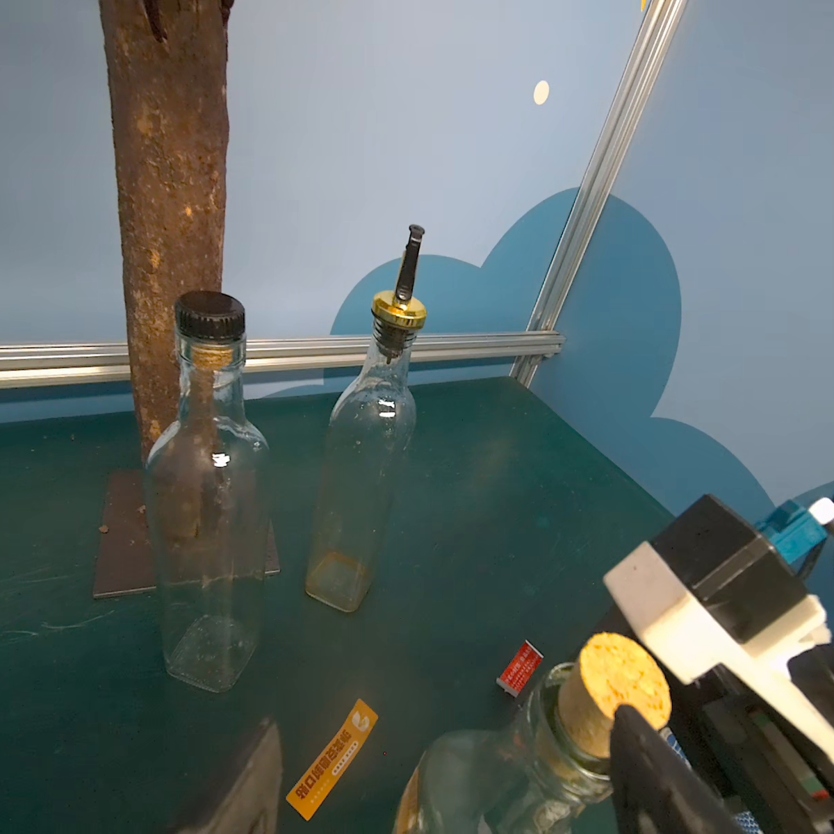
Seen from the wrist camera, the orange label located at (317, 783) sits off the gripper axis vertically, at 241 mm down.
Projected onto the approach axis, the distance from the fingertips to the orange label located at (317, 783) comes to 126 mm.
The lateral move that lines the hand up with the orange label located at (317, 783) is 86 mm left.
